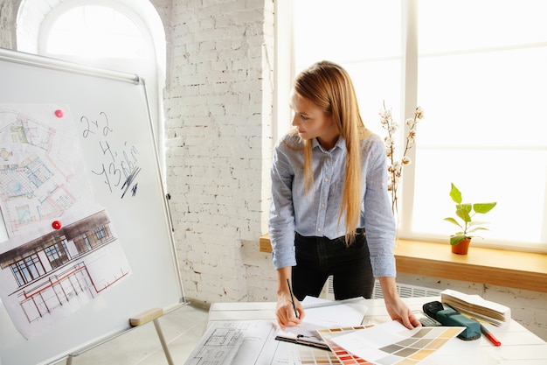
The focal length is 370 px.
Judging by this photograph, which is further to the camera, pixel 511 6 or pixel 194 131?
pixel 194 131

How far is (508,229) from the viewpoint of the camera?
2.11 metres

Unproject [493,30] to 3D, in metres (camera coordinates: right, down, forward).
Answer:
(1.23, -0.85, 2.05)

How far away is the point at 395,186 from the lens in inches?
84.5

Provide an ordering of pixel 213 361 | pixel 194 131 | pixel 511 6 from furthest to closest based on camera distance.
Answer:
pixel 194 131 → pixel 511 6 → pixel 213 361

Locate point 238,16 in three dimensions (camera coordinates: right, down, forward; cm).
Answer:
(-22, -105, 233)

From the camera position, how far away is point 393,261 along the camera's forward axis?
3.95 ft

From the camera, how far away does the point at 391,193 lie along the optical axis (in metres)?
2.33

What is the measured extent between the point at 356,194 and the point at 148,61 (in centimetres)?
223

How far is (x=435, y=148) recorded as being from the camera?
2.24 metres

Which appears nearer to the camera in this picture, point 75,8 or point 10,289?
point 10,289

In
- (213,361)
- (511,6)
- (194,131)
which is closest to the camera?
(213,361)

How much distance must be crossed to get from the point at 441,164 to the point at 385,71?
2.21ft

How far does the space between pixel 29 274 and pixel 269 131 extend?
165cm

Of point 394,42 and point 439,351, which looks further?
point 394,42

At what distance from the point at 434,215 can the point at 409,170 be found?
32 centimetres

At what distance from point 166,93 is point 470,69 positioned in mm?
1984

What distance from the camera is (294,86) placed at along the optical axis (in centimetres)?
122

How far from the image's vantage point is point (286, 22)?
2479 millimetres

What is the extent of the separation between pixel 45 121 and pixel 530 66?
91.7 inches

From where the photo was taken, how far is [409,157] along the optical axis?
89.4 inches

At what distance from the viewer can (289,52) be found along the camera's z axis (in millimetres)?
2537

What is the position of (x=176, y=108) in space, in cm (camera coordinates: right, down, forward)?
(-69, -52, 263)
